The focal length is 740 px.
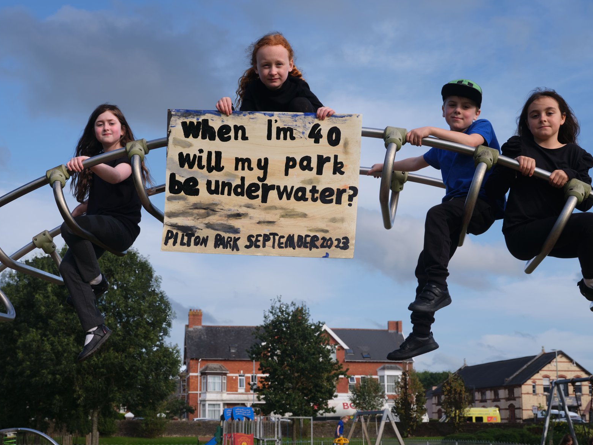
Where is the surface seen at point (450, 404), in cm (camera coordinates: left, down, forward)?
(-1195, 1418, 5779)

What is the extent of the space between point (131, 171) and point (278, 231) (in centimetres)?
90

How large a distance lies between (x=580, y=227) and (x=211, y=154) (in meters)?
1.98

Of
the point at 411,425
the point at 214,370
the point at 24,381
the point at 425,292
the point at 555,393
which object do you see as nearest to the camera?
the point at 425,292

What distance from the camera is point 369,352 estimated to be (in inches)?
3000

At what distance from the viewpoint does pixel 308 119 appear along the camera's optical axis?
4.09 meters

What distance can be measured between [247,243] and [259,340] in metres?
53.0

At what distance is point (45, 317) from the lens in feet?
123

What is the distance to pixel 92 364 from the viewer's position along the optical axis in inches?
1502

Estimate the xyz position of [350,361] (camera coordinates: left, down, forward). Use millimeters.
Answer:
(-5440, 14007, 74592)

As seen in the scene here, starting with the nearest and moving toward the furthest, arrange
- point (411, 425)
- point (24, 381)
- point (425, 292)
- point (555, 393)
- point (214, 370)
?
point (425, 292) → point (555, 393) → point (24, 381) → point (411, 425) → point (214, 370)

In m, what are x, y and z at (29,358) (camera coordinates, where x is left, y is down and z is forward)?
(13.70, 6.97, 36.89)

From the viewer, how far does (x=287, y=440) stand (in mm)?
45957

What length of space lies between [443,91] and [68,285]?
2.44 metres

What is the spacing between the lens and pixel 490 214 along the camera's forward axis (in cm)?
419

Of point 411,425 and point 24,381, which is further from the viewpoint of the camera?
point 411,425

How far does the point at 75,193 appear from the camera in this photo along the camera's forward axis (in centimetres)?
453

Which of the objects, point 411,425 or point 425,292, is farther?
point 411,425

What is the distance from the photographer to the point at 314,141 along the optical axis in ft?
13.4

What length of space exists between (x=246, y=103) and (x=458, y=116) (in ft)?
4.05

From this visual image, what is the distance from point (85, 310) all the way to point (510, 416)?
82175 millimetres

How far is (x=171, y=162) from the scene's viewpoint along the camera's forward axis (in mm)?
4086

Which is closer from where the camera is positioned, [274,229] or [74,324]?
[274,229]
